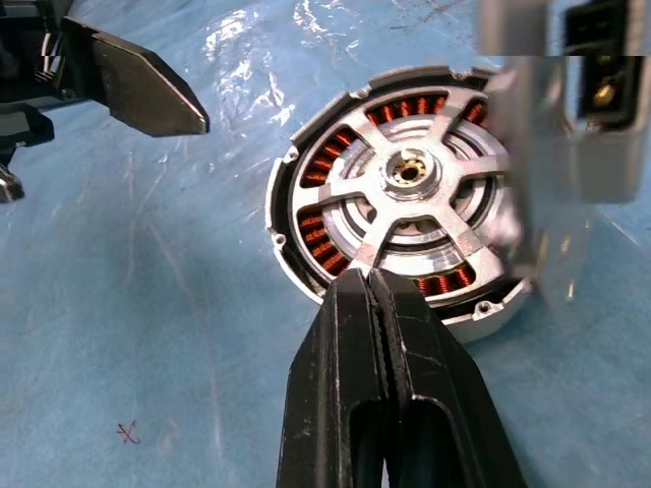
From the camera's viewpoint, is pixel <600, 374> closer in than pixel <217, 50>?
Yes.
Does pixel <584, 307> lie beyond 18 centimetres of the camera?
No.
Which is closer to where the photo was taken from, pixel <105, 473> or the silver spoked rotor @ <412, 208>?
The silver spoked rotor @ <412, 208>.
